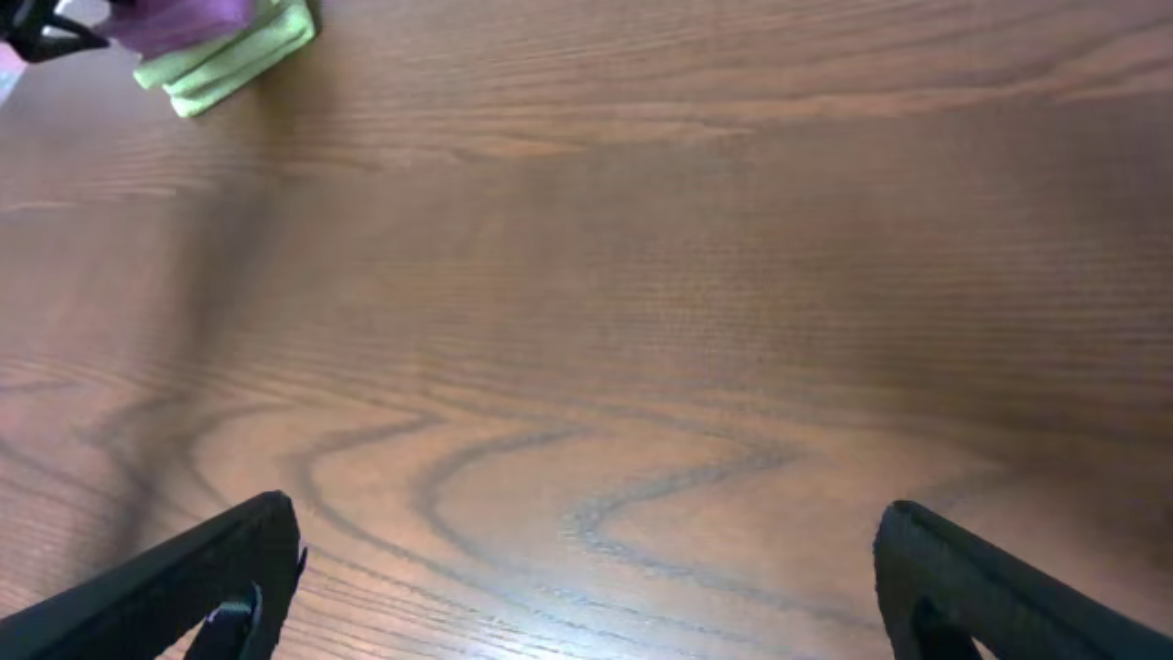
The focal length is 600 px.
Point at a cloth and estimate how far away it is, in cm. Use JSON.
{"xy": [156, 26], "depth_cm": 50.1}
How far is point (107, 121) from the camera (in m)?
0.64
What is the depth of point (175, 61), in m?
0.53
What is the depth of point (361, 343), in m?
0.39
